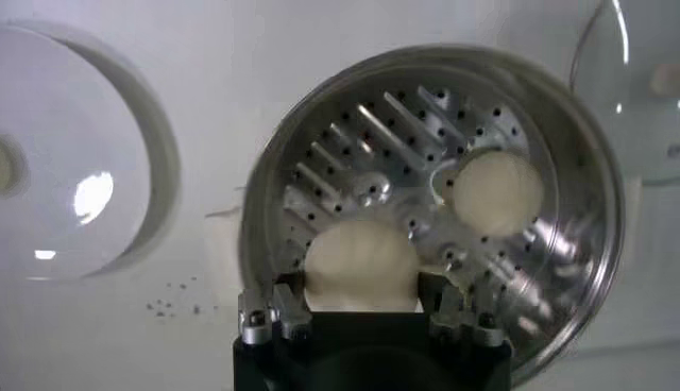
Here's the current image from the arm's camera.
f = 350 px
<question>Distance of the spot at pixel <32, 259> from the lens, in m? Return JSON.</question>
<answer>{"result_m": 0.491}</answer>
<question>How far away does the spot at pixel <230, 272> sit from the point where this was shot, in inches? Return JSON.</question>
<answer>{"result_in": 11.3}</answer>
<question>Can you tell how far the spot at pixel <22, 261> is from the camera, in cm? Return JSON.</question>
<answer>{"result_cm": 49.1}</answer>
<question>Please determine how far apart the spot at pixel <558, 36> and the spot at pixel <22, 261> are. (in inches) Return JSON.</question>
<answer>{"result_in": 31.0}</answer>
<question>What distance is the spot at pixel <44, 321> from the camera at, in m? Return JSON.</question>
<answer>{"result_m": 0.521}</answer>
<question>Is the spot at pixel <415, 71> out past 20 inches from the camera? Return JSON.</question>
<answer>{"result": false}</answer>
